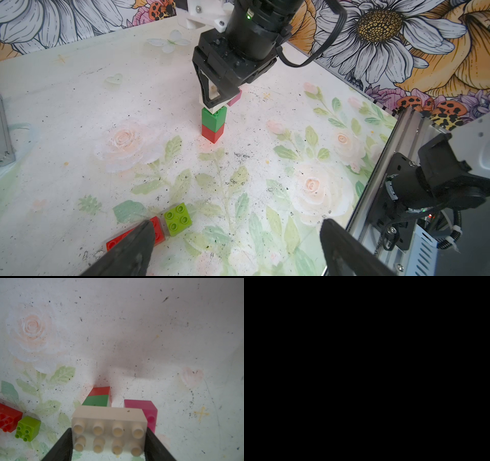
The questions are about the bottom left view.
how long is the thing, the white lego brick located at <109, 429>
Measure in mm. Reply in plain English.
=> It measures roughly 58 mm.
Work out how far the white lego brick located at <109, 429> is from the camera's viewpoint. Measure in mm. Reply in plain English.
=> Roughly 81 mm.
